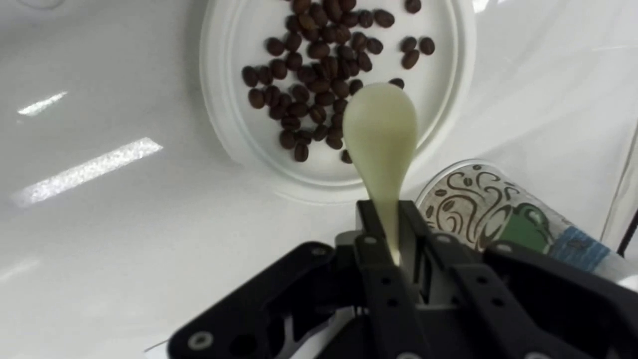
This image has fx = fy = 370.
<question>From where this photo was taken, how far away is the spoon at pixel (381, 130)? (in centimetres) No need to be exact. Digits only.</question>
<answer>17</answer>
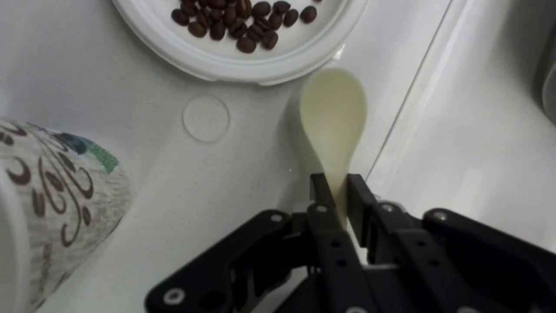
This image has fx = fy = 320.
<question>From where this photo was taken, how far away is the slim white plastic spoon at pixel (334, 135)? (in centimetres) No need to be exact. Digits only.</question>
<answer>16</answer>
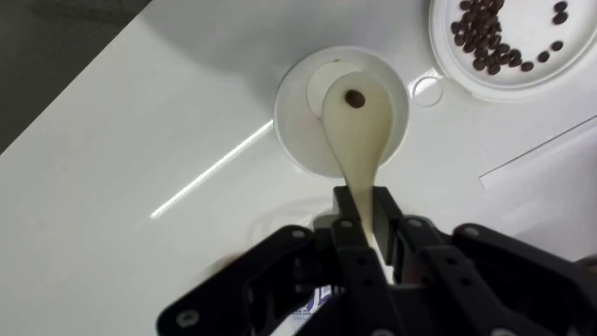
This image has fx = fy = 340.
<question>From where this photo was taken, how far away is the white spoon at pixel (358, 123)? (in centimetres) No need to be exact. Digits only.</question>
<answer>17</answer>
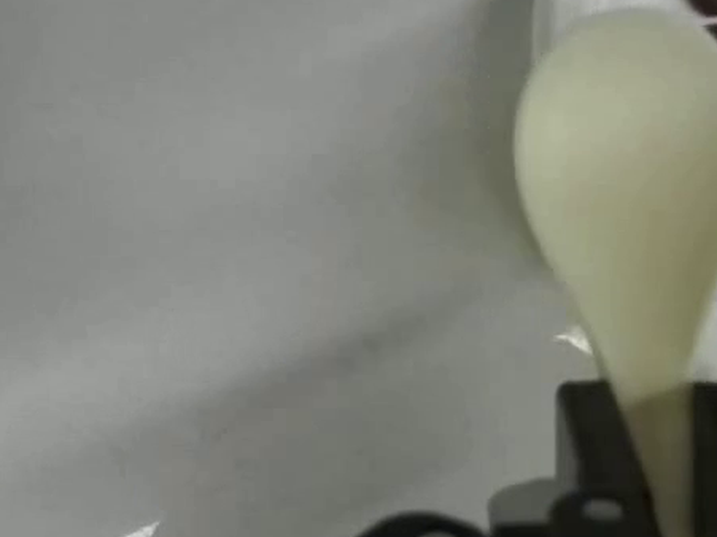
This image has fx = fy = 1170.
<question>From where this photo was taken, how far away is the point at (51, 418)? (in centimetres) No need to be exact. Digits only.</question>
<answer>22</answer>
